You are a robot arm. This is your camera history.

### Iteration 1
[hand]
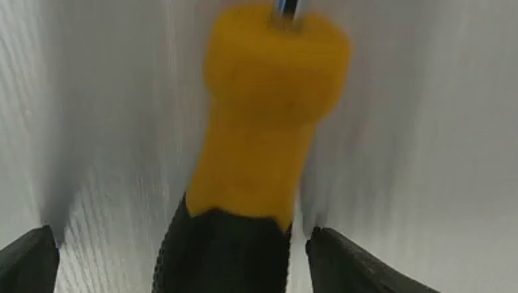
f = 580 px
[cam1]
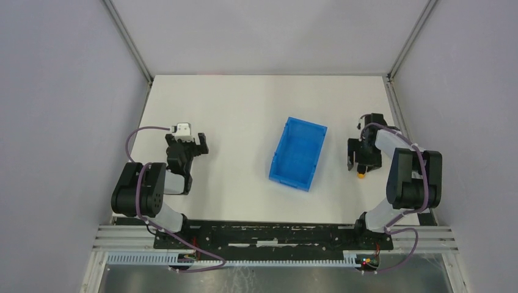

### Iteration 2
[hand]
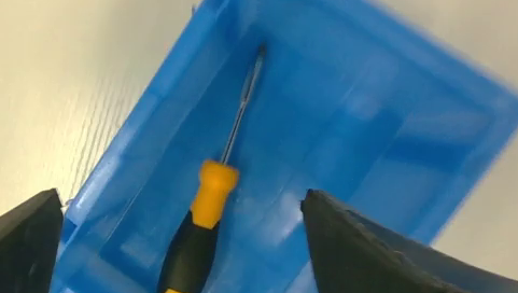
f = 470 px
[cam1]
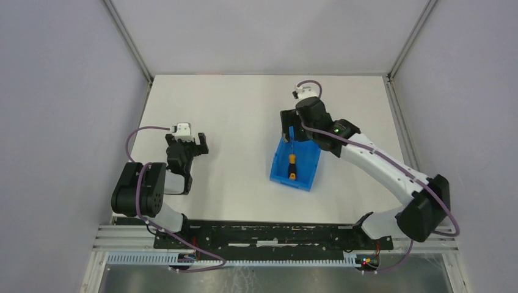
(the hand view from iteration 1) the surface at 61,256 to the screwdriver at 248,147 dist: 7 centimetres
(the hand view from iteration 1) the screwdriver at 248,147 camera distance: 12 centimetres
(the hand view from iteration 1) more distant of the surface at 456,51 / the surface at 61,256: the surface at 61,256
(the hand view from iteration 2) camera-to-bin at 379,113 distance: 32 centimetres
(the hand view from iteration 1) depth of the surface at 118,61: 12 centimetres
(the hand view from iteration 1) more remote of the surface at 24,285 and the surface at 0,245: the surface at 0,245
